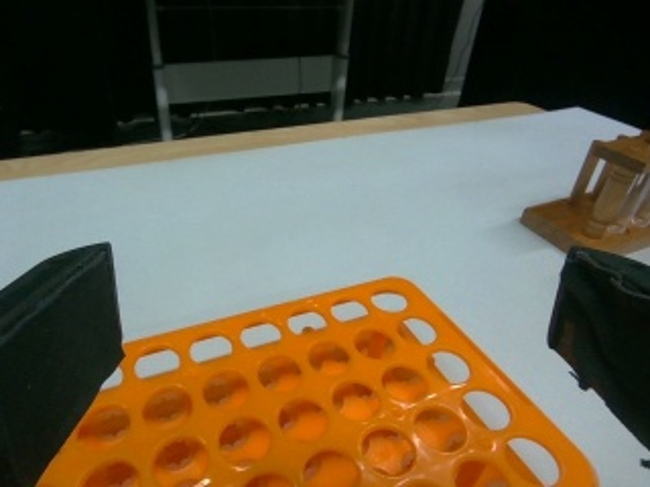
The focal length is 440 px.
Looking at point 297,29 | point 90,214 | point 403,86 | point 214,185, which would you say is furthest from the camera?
point 403,86

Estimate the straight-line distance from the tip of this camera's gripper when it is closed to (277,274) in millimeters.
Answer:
196

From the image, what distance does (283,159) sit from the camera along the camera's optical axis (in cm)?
46.2

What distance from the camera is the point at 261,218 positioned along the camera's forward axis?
36.5cm

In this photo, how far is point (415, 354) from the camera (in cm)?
19.4

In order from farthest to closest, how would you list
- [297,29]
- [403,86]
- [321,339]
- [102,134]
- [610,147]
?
[403,86] > [297,29] > [102,134] > [610,147] > [321,339]

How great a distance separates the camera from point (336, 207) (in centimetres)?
38.8

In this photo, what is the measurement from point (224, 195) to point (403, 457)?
0.937ft

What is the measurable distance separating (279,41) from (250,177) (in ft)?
5.724

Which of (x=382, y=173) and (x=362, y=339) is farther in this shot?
(x=382, y=173)

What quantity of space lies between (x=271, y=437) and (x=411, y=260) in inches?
8.07

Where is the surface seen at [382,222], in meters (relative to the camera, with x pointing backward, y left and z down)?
(-0.375, -0.048, -0.018)

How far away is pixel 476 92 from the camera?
159.3 centimetres

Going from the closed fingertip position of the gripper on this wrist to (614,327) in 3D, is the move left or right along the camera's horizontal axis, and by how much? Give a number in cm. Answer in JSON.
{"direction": "right", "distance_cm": 4.7}

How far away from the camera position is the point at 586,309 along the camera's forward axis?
8.1 cm

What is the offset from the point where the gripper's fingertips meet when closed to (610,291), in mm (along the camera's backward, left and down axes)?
(37, -46, 0)

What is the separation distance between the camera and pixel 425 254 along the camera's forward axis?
342 mm

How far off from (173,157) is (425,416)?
1.340 ft

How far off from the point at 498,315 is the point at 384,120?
1.354 feet

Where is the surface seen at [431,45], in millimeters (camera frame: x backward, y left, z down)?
(-2560, -604, -1131)

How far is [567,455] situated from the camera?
161 millimetres

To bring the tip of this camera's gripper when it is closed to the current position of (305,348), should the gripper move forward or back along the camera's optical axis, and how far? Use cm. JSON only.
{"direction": "forward", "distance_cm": 7.7}

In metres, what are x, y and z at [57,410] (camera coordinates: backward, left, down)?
(-0.067, 0.042, 0.027)

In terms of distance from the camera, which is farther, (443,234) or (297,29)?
(297,29)

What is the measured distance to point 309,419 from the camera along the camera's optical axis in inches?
6.64

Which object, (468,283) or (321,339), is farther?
(468,283)

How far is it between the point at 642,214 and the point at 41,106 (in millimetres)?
2006
